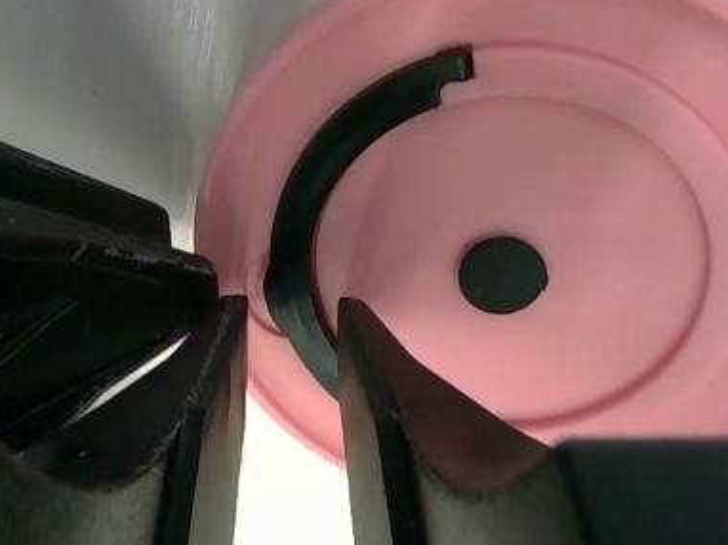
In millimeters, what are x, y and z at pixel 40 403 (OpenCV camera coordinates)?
(-54, 22, 122)

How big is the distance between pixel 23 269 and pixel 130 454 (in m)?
0.05

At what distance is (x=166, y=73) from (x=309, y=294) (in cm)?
5.5

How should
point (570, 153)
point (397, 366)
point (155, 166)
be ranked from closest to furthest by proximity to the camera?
point (397, 366) → point (570, 153) → point (155, 166)

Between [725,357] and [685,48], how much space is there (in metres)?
0.06

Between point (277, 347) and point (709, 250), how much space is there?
0.09 metres

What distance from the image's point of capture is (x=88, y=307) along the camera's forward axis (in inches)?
4.70

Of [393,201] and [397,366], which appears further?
[393,201]

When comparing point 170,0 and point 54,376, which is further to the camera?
point 170,0

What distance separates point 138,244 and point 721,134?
0.10 meters

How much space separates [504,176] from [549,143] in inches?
0.39

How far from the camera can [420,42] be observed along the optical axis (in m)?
0.13

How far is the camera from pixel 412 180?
0.14 meters

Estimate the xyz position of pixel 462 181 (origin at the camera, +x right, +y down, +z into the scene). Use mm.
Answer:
(18, -17, 142)

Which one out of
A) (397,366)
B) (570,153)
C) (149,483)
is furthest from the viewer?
(570,153)

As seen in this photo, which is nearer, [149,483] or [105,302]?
[149,483]

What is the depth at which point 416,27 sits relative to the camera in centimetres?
12.8

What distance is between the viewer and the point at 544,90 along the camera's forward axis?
13.2 cm

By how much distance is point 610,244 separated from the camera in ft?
0.48

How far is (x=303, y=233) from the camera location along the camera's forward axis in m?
0.15

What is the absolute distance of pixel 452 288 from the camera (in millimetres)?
152

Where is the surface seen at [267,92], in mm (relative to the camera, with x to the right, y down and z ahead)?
(-18, -34, 136)

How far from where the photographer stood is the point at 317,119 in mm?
138
